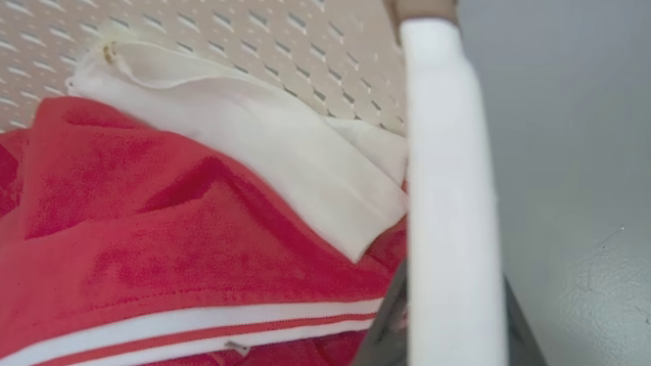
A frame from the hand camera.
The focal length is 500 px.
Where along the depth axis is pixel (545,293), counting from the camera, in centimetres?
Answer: Roughly 18.2 centimetres from the viewpoint.
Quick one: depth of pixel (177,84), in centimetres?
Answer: 21.9 centimetres or so.
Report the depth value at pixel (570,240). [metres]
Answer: It's roughly 0.182 metres from the lens.
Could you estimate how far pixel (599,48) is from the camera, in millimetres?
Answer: Close to 194 millimetres.
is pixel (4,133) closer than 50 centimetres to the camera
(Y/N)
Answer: Y
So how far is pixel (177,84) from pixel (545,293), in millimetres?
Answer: Just about 170 millimetres.
